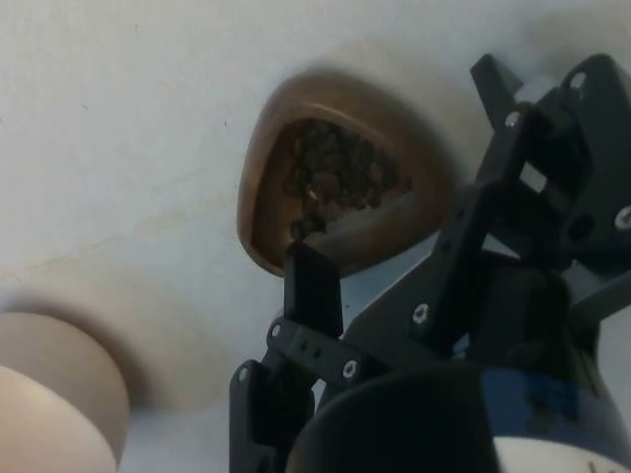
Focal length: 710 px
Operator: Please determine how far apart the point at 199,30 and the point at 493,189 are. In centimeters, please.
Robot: 13.7 cm
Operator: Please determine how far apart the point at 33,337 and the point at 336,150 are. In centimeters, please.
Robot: 18.7 cm
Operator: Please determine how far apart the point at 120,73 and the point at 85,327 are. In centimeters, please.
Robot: 16.5 cm
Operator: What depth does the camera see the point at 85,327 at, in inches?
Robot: 15.3 in
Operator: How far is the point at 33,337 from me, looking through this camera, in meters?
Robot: 0.351 m
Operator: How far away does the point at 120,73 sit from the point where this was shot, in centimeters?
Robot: 27.8 cm
